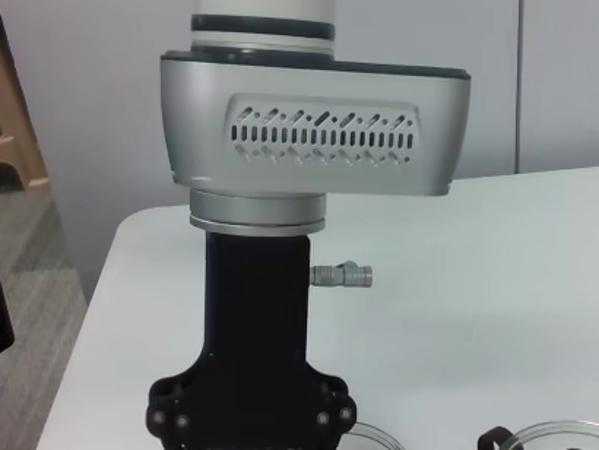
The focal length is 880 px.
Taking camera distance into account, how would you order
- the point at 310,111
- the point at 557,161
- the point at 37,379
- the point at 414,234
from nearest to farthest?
the point at 310,111 → the point at 414,234 → the point at 557,161 → the point at 37,379

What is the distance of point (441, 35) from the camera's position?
67.4 cm

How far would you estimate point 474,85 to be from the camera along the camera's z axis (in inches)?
27.32

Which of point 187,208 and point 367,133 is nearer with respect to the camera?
point 367,133

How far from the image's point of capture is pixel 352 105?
0.308 m

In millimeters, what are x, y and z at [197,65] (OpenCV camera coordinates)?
(-34, -54, 303)

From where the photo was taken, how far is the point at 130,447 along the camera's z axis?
490 millimetres

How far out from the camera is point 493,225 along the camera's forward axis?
638mm

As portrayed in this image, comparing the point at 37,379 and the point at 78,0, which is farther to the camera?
the point at 37,379

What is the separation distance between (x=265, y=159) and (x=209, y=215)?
0.031 metres

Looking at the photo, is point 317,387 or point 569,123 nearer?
point 317,387

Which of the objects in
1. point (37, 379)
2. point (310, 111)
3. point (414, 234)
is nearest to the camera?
point (310, 111)

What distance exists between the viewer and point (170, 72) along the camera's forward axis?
309mm

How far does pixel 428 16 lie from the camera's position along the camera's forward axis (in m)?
0.667

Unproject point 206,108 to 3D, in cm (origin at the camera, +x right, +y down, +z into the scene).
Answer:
(-3.2, -4.0, 30.7)

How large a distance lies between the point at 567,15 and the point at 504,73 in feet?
0.206

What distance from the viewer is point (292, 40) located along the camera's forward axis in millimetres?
308

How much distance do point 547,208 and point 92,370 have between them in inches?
13.38

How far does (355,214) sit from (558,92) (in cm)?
19.0

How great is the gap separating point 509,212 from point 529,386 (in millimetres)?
192

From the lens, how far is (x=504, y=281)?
577mm

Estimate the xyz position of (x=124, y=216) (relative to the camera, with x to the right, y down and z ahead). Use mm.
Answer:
(-147, -7, 761)

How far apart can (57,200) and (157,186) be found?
0.086m
